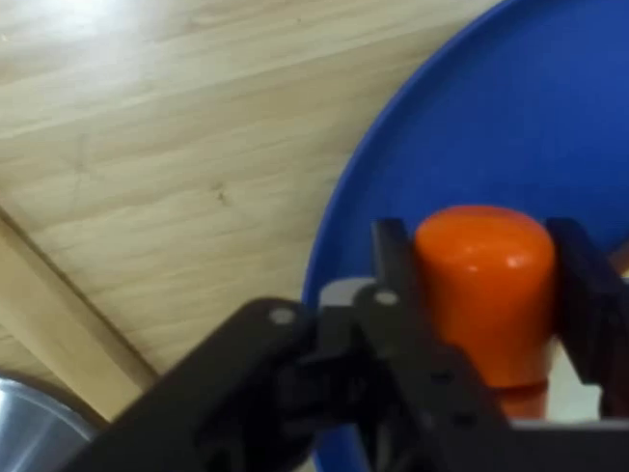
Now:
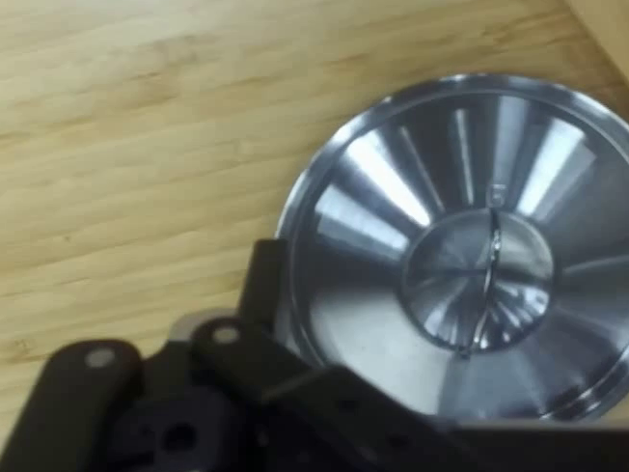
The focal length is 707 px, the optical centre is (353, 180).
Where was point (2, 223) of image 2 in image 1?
out of view
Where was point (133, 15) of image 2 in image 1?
out of view
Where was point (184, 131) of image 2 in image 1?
out of view
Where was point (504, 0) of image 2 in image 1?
out of view
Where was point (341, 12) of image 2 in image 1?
out of view
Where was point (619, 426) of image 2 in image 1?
on the gripper
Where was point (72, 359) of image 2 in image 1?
on the gripper
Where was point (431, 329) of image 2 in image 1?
out of view
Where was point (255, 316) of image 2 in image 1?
on the gripper
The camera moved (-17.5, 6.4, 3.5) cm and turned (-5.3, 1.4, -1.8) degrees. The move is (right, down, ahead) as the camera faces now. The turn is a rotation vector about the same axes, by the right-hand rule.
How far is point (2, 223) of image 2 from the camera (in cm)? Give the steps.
Match in image 1: out of view, so can't triangulate
Estimated depth ≈ 20.8 cm
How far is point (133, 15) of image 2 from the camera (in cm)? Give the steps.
Match in image 1: out of view, so can't triangulate
Estimated depth ≈ 19.2 cm
